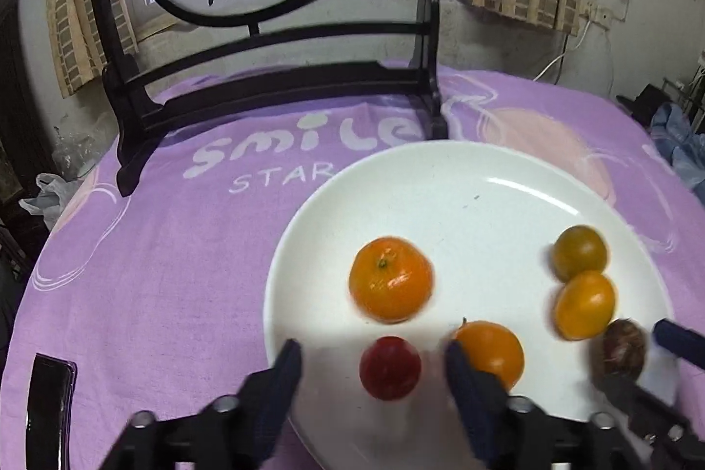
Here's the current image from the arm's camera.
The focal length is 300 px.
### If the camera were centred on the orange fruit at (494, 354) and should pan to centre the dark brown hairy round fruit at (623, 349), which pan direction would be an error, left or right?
left

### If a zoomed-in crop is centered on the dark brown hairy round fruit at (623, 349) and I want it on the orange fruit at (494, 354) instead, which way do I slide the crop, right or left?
left

